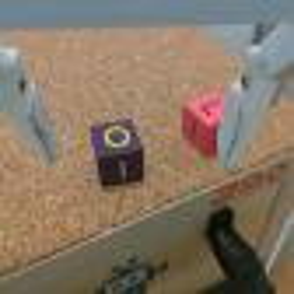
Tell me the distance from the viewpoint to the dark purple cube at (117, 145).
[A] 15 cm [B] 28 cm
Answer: B
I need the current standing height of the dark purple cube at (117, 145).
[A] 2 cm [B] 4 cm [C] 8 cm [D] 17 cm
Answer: B
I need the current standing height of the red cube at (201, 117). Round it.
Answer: 4 cm.
